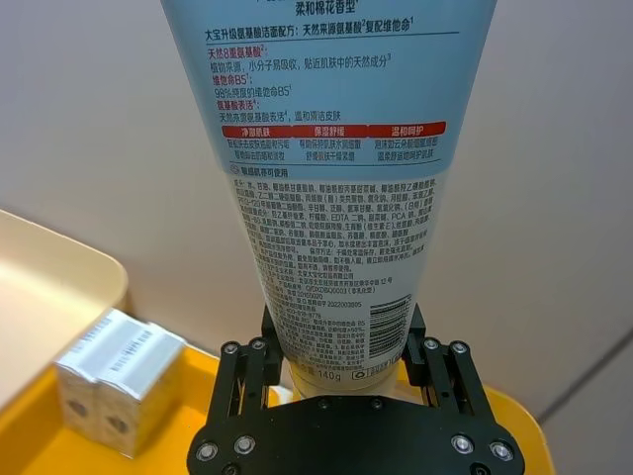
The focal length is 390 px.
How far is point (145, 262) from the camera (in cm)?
40.1
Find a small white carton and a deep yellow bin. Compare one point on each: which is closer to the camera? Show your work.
Small white carton: pixel (80, 366), depth ≈ 28.2 cm
Deep yellow bin: pixel (38, 445), depth ≈ 31.2 cm
Depths: 28.2 < 31.2
Closer: small white carton
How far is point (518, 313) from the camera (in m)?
0.294
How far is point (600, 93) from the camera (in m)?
0.208
